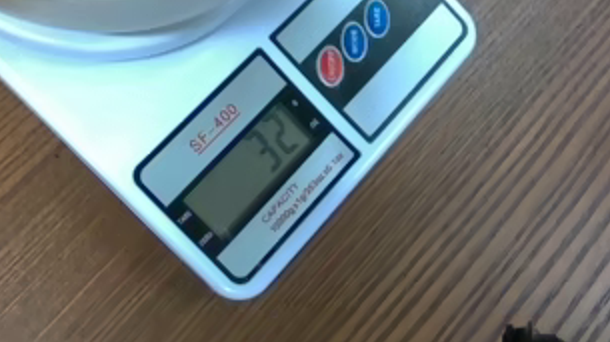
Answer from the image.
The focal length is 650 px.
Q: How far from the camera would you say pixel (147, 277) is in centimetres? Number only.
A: 23.6
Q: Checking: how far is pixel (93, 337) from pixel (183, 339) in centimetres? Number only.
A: 3.2
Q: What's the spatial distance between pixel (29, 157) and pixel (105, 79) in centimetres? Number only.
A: 4.4
